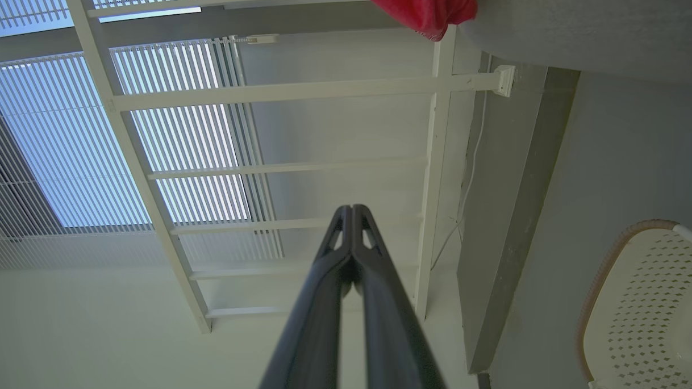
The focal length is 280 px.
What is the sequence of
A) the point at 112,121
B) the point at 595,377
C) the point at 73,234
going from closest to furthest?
the point at 595,377 → the point at 112,121 → the point at 73,234

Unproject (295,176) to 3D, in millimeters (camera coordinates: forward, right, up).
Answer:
(1071, -193, 71)

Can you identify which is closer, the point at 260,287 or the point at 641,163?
the point at 641,163

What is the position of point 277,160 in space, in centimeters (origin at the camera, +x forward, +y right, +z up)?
(104.2, -25.5, 12.9)

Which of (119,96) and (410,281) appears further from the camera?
(410,281)

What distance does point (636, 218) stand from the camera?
459 millimetres

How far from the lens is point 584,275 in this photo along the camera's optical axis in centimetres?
57.8

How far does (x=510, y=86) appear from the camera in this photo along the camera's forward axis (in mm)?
671

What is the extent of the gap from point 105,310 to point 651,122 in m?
1.773

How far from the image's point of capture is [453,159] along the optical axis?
103.6cm

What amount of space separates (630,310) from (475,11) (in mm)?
472

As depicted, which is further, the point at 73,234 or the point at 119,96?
the point at 73,234

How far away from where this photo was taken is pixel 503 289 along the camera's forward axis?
82.8 cm

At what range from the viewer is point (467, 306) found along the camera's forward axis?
102.1cm

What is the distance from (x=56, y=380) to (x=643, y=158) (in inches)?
74.84

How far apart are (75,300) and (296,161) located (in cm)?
116.5

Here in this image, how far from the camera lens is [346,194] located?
3.661ft

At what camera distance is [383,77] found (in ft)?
3.003

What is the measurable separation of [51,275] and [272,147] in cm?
124.0

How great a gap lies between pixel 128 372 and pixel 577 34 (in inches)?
60.05

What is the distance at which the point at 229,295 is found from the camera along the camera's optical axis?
110.7 centimetres

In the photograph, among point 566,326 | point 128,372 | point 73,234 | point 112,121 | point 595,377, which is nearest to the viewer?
point 595,377

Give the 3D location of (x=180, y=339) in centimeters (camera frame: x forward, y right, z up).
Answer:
(107.6, -64.9, -57.0)
